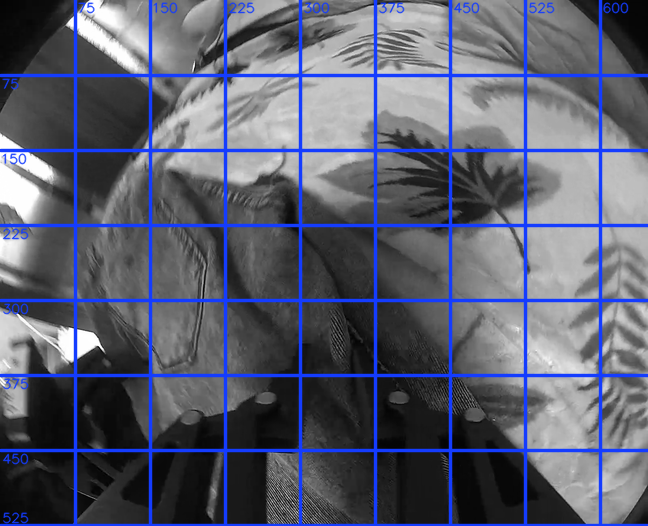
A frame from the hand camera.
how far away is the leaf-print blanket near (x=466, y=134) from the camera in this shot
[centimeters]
About 14.2 cm from the camera.
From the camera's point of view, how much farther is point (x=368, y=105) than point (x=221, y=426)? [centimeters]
11.1 cm, approximately.
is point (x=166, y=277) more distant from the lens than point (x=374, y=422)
Yep.
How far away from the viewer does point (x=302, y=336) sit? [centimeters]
Around 12.9 cm.
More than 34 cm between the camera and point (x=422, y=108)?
Nope.
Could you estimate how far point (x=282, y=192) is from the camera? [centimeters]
The camera is 13.9 cm from point (x=282, y=192).
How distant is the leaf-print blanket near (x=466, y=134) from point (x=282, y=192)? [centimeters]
My estimate is 14.5 cm.
